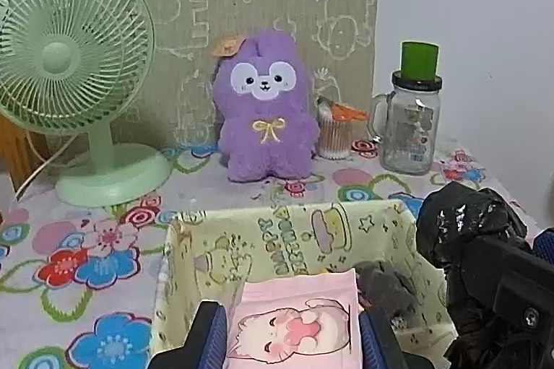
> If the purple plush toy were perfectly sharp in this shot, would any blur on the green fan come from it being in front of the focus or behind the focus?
In front of the focus.
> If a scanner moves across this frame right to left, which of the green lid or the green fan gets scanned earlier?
The green lid.
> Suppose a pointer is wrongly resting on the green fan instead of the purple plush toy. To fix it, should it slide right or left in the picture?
Right.
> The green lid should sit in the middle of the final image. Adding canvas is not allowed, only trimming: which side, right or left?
Left.
